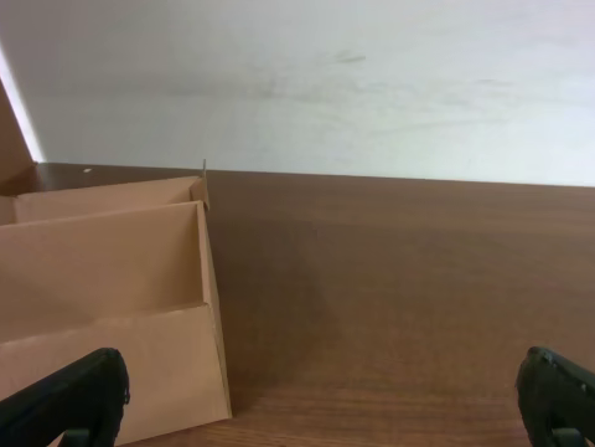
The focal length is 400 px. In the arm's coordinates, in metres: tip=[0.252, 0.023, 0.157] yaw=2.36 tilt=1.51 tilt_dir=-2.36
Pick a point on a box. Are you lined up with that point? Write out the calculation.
Box: pixel (79, 279)
Spot straight below the gripper: below the image
Gap right in the image ≈ -0.204 m
Gap up in the image ≈ 0.198 m
Image right, in the arm's axes = (cos(yaw), sin(yaw)) = (cos(2.36), sin(2.36)) = (-0.710, 0.704)
Image up, in the arm's axes = (-sin(yaw), cos(yaw)) = (-0.704, -0.710)
Move = gap right × image right + gap up × image up = -0.204 × (-0.710, 0.704) + 0.198 × (-0.704, -0.710) = (0.005, -0.284) m
Target = tip + move = (0.252, 0.023) + (0.005, -0.284) = (0.257, -0.261) m
Distance to move = √(0.005² + (-0.284)²) = 0.284 m
Lined up (within 0.02 m)? 0.284 ≥ 0.02, so no
